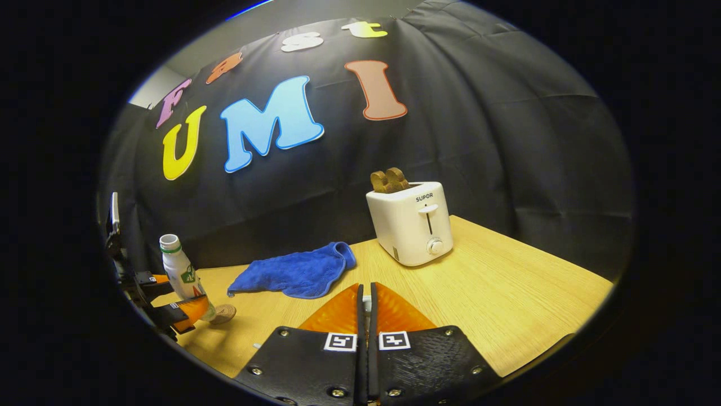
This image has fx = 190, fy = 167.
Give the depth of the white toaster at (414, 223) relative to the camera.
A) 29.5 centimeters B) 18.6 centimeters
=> A)
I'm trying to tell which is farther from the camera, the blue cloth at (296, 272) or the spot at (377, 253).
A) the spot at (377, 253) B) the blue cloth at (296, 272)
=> A)
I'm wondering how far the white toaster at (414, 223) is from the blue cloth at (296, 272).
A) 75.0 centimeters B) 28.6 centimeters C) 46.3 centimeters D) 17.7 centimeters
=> B)
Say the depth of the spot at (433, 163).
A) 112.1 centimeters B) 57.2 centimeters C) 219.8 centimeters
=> B)
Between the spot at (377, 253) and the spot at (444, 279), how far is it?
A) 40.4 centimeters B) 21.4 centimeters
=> B)
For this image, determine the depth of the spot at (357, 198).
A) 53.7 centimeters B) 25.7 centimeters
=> A)
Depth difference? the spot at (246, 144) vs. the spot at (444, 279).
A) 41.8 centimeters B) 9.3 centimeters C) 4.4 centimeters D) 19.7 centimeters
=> D)
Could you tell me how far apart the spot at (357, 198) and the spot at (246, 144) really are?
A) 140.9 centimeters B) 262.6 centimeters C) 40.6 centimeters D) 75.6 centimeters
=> C)
